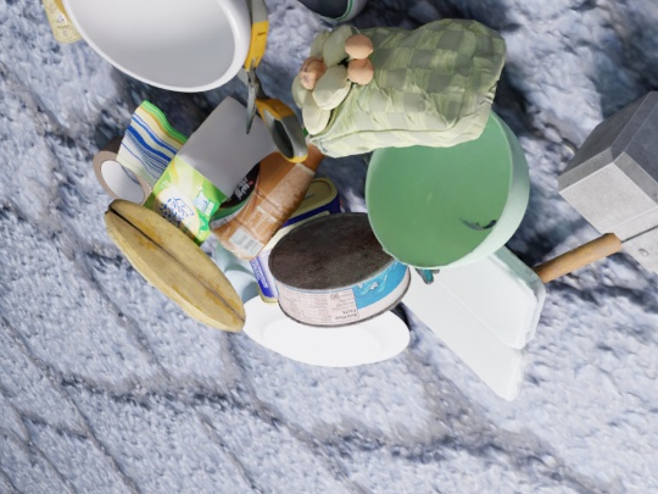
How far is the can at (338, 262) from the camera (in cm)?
105.6
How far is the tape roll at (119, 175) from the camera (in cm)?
134.5
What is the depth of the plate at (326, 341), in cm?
122.8
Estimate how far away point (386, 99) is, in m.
0.86
